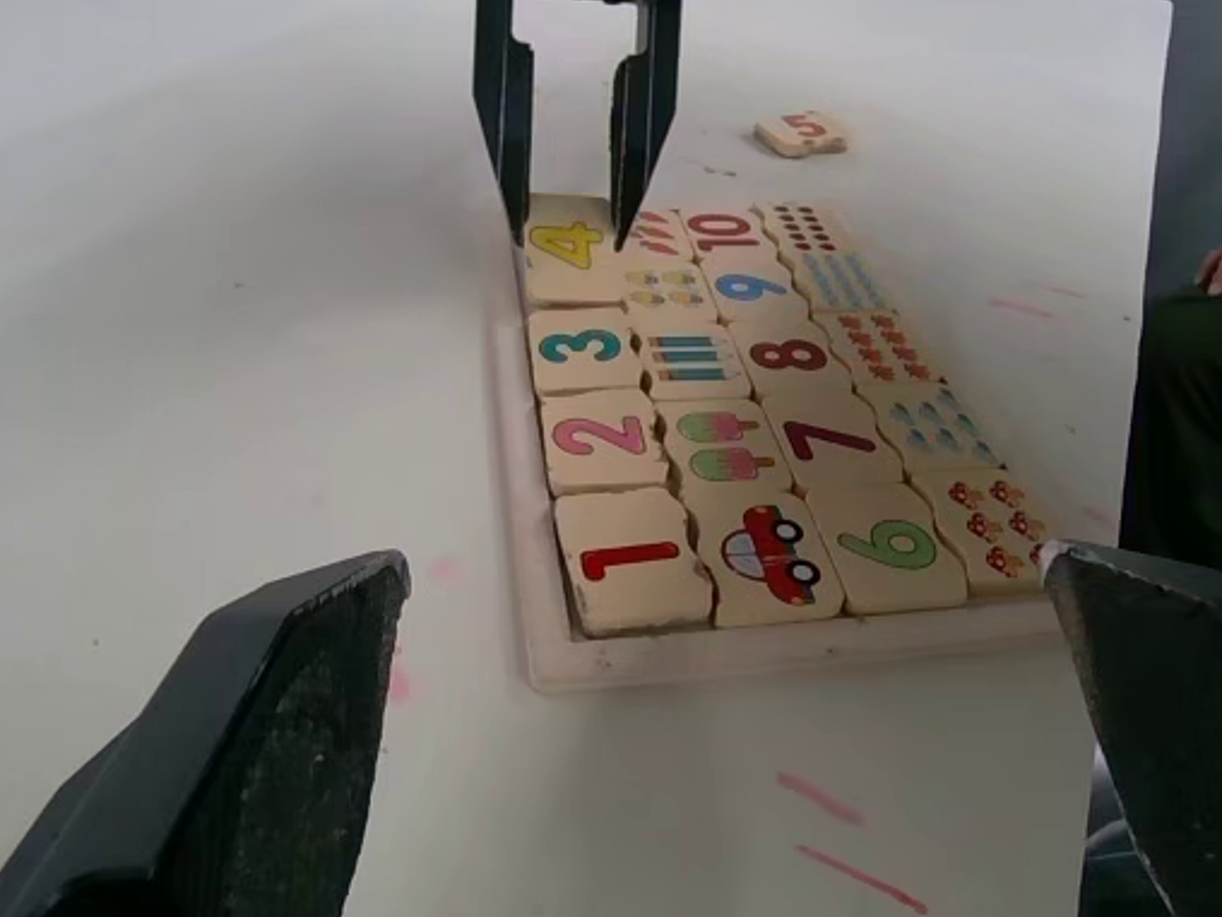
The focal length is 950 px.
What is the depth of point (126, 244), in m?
0.278
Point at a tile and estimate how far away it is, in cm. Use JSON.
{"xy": [636, 576], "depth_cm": 19.0}
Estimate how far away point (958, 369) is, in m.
0.271
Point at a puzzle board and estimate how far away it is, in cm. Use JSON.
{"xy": [739, 516], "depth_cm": 20.8}
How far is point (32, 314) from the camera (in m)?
0.247
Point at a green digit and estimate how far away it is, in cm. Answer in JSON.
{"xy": [915, 554], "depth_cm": 20.4}
